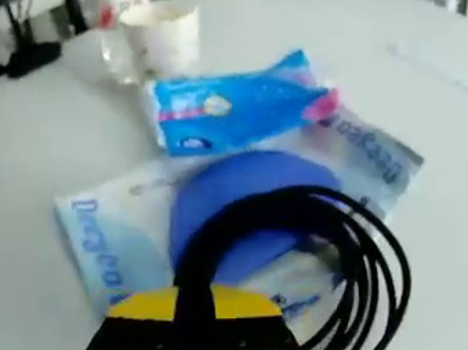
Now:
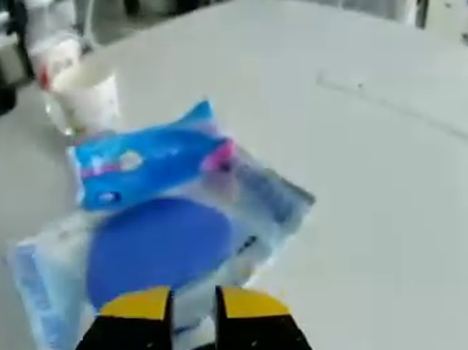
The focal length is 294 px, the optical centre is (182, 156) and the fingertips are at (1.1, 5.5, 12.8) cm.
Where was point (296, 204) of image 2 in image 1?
[404, 165]
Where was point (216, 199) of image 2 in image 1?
[317, 154]
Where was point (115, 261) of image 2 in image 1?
[205, 216]
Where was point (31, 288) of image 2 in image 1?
[90, 249]
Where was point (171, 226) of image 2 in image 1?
[273, 181]
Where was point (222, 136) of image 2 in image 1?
[322, 87]
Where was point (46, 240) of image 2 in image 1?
[111, 194]
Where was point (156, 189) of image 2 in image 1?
[249, 139]
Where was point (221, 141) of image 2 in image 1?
[322, 92]
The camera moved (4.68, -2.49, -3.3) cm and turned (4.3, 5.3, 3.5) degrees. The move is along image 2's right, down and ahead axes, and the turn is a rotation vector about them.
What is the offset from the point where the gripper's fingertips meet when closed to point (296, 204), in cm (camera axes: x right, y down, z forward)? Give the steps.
Match in image 1: (404, 165)
Lens distortion: too large to triangulate
Depth ≈ 19.2 cm
Right of the camera ≈ 7.9 cm
Down from the camera ≈ 3.3 cm
From the fingertips = (right, down, depth) − fingertips = (7.9, 3.3, 19.2) − (1.1, 5.5, 12.8) = (6.8, -2.2, 6.4) cm
Between the fingers? no
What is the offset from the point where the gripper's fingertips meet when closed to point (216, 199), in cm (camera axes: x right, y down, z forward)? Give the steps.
Match in image 1: (317, 154)
Lens distortion: too large to triangulate
Depth ≈ 21.8 cm
Right of the camera = (x − centre x) × depth ÷ focal length = (216 − 182) × 21.8 ÷ 294 = 2.5 cm
Down from the camera = (y − centre y) × depth ÷ focal length = (199 − 156) × 21.8 ÷ 294 = 3.2 cm
From the fingertips = (right, down, depth) − fingertips = (2.5, 3.2, 21.8) − (1.1, 5.5, 12.8) = (1.4, -2.3, 9.0) cm
Between the fingers? no
